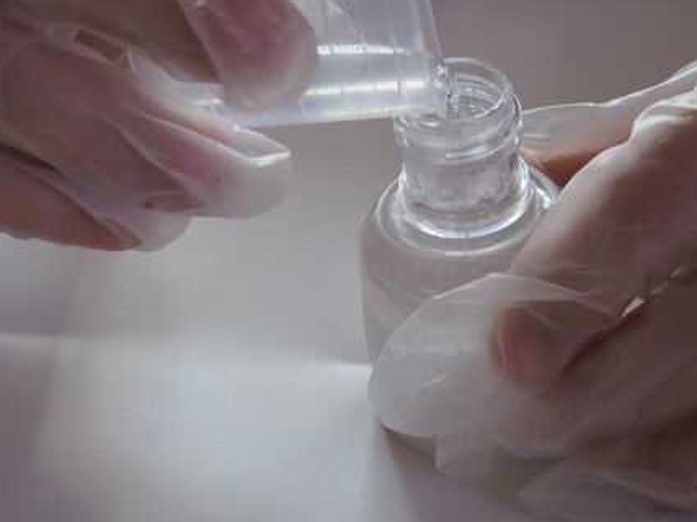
- How far do you reckon the bottle rim @ <477, 95> is from the bottle neck @ <466, 157> in meters? Format: JSON
- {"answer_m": 0.019}
- Compute the depth of the bottle rim in camera coordinates. I need it in meters. Format: JSON
- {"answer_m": 0.304}
- How far would I have to move to get from the glass bottle @ <451, 199> to pixel <227, 15> in a straight line in meters? Format: JSON
- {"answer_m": 0.060}
- The bottle neck — depth in meters? Format: JSON
- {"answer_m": 0.288}
- Which of the two, pixel <227, 15> or pixel <307, 242>, is further from the camera? Format: JSON
- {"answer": "pixel <307, 242>"}
- The glass bottle @ <451, 199>: less than 0.67 meters from camera? Format: JSON
- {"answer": true}
